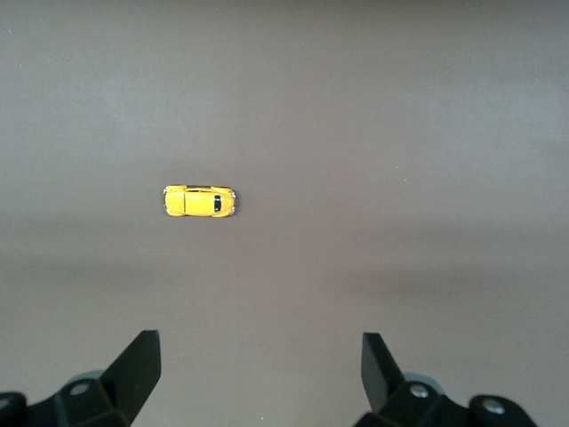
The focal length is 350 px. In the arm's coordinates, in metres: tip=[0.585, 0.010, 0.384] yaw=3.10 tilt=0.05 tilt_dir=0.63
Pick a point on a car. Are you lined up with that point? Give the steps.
Car: at (184, 200)
Spot straight below the gripper: (286, 217)
Offset right in the picture ≈ -0.149 m
Offset up in the picture ≈ 0.032 m
Picture right, in the arm's axes = (cos(yaw), sin(yaw)) = (cos(3.10), sin(3.10)) = (-0.999, 0.042)
Picture up, in the arm's axes = (-sin(yaw), cos(yaw)) = (-0.042, -0.999)
Move = offset right × picture right + offset up × picture up = -0.149 × (-0.999, 0.042) + 0.032 × (-0.042, -0.999) = (0.148, -0.038) m
Target = tip + move = (0.585, 0.010) + (0.148, -0.038) = (0.733, -0.028) m
Distance to move = √(0.148² + (-0.038)²) = 0.153 m
Lined up (within 0.02 m)? 0.153 ≥ 0.02, so no
